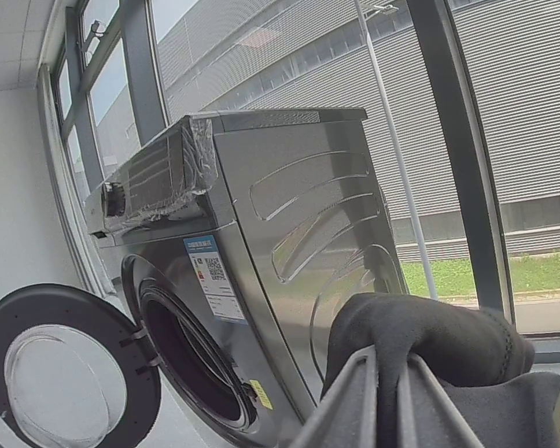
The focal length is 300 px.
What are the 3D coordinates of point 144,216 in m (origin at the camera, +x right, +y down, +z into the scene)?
(-0.186, -0.008, 0.416)

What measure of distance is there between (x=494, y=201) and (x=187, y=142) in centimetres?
74.3

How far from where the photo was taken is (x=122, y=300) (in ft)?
2.449

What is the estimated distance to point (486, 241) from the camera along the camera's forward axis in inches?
22.97

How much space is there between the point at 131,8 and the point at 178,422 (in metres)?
2.023

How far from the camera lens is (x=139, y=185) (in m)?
0.417

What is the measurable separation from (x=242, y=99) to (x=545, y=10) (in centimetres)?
106.6

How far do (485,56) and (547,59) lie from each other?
157 mm

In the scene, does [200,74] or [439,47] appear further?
[200,74]

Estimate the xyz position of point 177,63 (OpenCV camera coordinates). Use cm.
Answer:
(-56.5, -79.0, 144.5)

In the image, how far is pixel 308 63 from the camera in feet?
2.945

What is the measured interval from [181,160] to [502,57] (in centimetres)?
72.7

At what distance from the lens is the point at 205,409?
2.150 ft

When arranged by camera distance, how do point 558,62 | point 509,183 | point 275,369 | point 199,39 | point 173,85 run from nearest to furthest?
1. point 275,369
2. point 558,62
3. point 509,183
4. point 199,39
5. point 173,85

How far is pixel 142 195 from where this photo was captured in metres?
0.412

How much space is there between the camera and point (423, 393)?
6.6 centimetres

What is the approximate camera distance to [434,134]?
0.690m

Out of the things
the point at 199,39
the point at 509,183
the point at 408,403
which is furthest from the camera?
the point at 199,39

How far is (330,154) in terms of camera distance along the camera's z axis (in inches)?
18.78

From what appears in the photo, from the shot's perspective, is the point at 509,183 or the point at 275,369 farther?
the point at 509,183

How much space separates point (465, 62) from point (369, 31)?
0.303 metres

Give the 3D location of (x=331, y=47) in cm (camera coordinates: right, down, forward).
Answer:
(13.1, -53.8, 82.0)

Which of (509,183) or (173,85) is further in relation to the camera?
(173,85)
